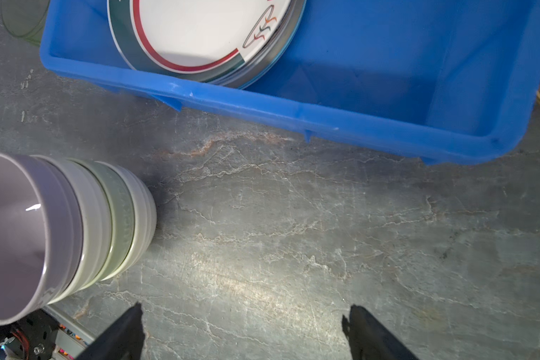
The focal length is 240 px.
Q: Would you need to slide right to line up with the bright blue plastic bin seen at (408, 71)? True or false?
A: true
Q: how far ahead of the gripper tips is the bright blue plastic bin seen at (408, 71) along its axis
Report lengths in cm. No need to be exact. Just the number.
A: 17
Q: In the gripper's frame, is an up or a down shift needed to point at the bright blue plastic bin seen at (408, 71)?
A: up
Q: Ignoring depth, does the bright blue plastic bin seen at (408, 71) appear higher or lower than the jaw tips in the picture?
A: higher
